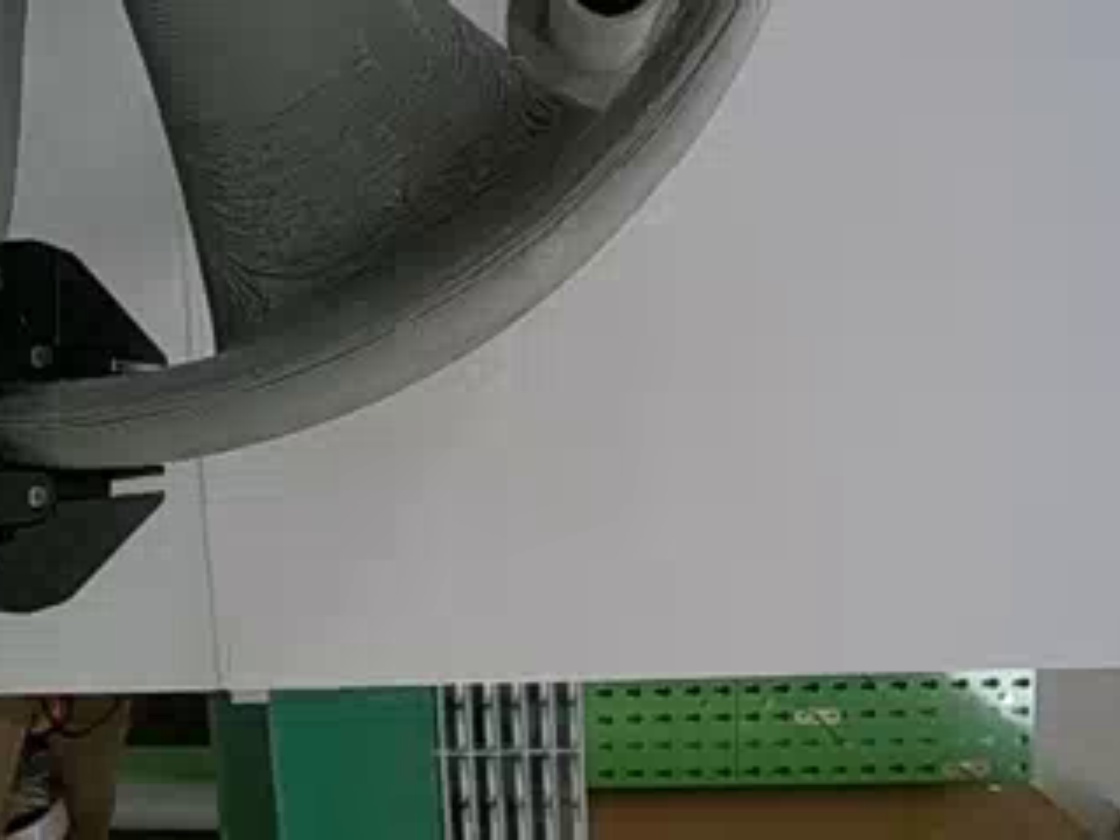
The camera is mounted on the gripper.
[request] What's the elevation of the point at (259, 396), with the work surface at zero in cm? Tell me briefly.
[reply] It's 25.2 centimetres up.
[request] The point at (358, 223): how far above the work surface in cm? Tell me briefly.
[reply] Its height is 22.6 centimetres.
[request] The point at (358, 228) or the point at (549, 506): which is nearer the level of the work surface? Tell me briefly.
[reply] The point at (549, 506) is lower.
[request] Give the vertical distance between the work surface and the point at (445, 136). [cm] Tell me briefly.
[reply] It's 22.2 centimetres up.
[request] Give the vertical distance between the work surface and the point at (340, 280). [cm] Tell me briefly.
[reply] Its height is 22.7 centimetres.
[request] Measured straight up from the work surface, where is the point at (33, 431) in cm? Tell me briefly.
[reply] It's 26.1 centimetres up.
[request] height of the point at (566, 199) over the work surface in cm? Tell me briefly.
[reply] Its height is 24.6 centimetres.
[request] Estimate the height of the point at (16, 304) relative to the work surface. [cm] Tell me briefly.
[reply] Its height is 25.6 centimetres.
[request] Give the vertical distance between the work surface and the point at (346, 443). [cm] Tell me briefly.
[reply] Its height is 0.0 centimetres.
